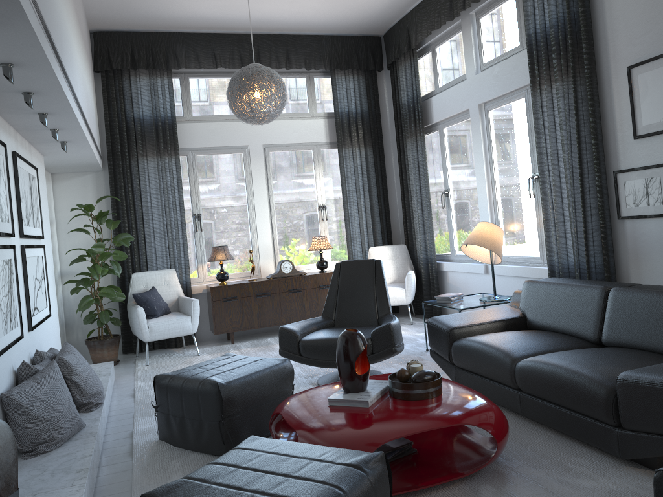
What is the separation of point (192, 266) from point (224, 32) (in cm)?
256

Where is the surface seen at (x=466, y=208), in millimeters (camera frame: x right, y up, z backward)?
(1346, 168, -5720)

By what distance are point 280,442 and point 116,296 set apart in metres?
3.55

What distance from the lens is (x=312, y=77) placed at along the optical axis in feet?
21.8

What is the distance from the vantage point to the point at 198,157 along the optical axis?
6.24m

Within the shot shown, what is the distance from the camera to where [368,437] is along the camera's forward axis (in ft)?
7.21

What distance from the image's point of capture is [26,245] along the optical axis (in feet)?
11.6

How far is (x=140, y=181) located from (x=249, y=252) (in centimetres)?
135

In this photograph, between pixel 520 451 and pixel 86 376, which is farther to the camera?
pixel 86 376

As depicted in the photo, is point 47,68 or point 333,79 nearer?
point 47,68

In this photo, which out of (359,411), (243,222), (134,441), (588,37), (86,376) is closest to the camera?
(359,411)

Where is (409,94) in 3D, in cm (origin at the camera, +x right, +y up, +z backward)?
(86, 144, -630)

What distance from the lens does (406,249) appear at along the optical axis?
6.49 meters

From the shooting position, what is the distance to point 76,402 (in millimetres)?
3342

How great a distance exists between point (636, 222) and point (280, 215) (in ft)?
12.4

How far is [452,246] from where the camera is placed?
5.99m

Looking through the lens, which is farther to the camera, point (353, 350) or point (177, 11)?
point (177, 11)

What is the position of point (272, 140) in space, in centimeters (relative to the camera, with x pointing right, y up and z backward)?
(-66, 97, -649)

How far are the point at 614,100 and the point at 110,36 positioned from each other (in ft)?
15.5

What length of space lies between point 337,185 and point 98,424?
4.17 m

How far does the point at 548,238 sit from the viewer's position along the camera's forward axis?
172 inches

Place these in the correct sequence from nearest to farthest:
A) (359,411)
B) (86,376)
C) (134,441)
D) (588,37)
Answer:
(359,411)
(134,441)
(86,376)
(588,37)

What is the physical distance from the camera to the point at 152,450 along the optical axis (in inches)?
119
